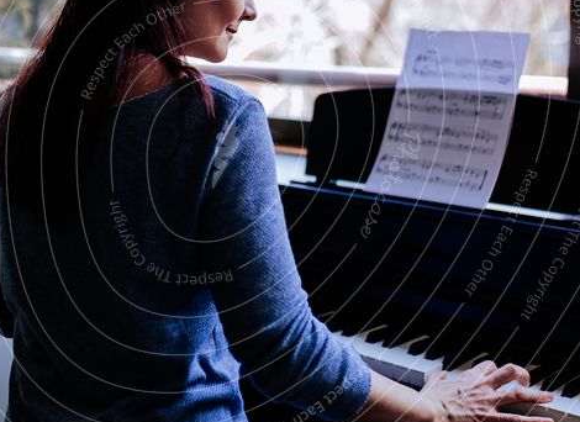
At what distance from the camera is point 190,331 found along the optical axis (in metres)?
1.18

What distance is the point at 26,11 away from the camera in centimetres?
244

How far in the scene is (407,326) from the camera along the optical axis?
5.37ft

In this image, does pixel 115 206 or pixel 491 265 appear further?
pixel 491 265

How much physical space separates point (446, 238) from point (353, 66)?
33.8 inches

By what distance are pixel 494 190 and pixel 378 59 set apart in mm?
790

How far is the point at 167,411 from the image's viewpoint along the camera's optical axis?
1183mm

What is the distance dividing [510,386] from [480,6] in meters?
1.15

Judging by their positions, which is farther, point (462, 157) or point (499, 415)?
point (462, 157)

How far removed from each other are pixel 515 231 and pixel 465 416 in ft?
1.16

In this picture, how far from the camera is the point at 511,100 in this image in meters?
1.63

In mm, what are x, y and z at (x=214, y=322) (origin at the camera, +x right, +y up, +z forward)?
(-94, -139, 1209)

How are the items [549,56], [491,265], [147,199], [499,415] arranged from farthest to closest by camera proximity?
[549,56] > [491,265] > [499,415] > [147,199]

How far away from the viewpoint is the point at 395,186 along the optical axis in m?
1.70

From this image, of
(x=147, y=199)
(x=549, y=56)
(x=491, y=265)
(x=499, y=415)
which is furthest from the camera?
(x=549, y=56)

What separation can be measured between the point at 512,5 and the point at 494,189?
745 millimetres

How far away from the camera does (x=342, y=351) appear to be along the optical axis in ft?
3.91

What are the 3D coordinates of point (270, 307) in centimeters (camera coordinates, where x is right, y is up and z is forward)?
(-2, -11, 111)

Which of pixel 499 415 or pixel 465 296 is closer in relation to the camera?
pixel 499 415

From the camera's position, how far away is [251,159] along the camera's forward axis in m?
1.09

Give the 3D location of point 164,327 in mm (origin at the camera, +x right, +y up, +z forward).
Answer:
(-148, -138, 1146)

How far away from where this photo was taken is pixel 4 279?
49.4 inches

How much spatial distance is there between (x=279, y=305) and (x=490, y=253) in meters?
0.56
